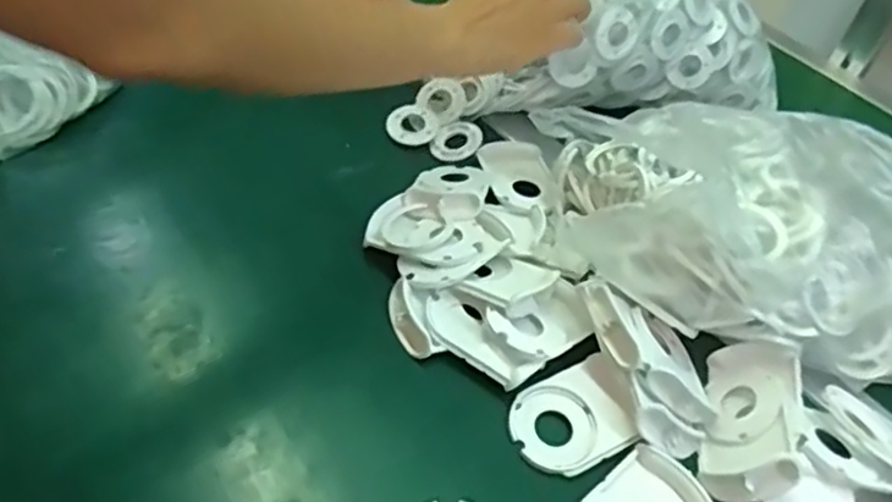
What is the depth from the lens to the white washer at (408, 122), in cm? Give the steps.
Opposite edges: (385, 126), (439, 126)
Physical span parallel to the image plane: about 4.7 cm
Span in pixels = 439 - 385 = 54 px
Focal length: about 750 px
Distance from the camera = focal length * physical span / span in pixels = 750 * 4.7 / 54 = 65.3 cm
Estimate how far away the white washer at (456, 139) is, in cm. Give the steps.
Opposite edges: (430, 142), (483, 142)
Physical span parallel to the image plane: about 4.6 cm
Span in pixels = 483 - 430 = 53 px
Distance from the camera = focal length * physical span / span in pixels = 750 * 4.6 / 53 = 65.1 cm
